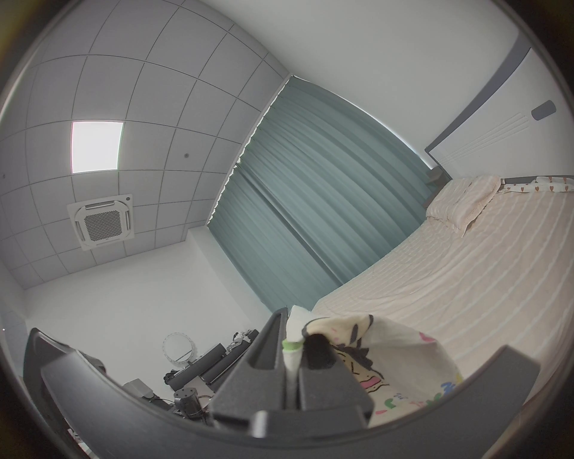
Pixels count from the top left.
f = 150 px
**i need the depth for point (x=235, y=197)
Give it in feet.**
8.8

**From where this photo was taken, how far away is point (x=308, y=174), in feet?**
6.3

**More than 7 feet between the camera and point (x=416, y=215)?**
No.

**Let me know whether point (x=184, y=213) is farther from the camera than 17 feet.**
No.

